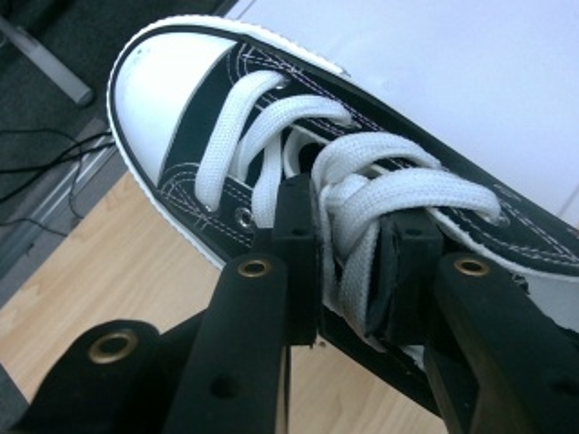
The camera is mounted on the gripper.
- In this picture, how far from the camera is the point at (388,188) in cm? Leave out the unit.
= 9.5
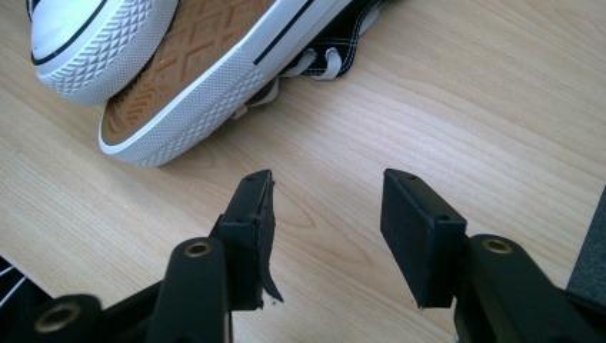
- In this picture, how far from the camera is the point at (373,202) in cm? Leave out the unit.
= 19.4
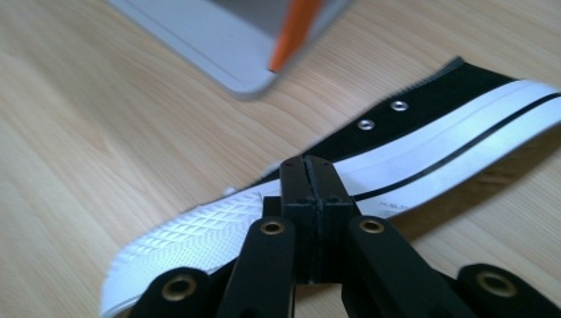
- In this picture, how far from the camera is the point at (410,81) in cm? Leave out the unit.
= 22.1
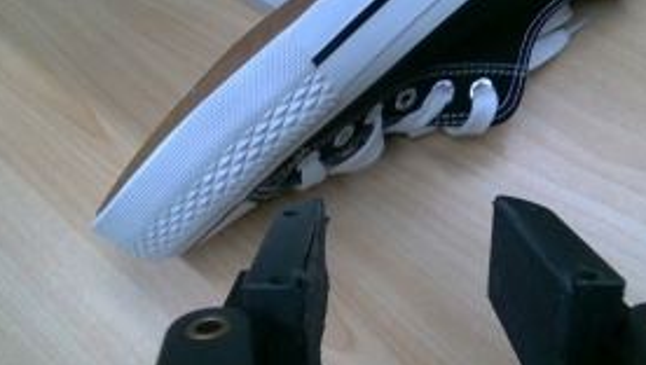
- In this picture, how far from the camera is the point at (560,94) in cm? Leave out the unit.
= 21.5
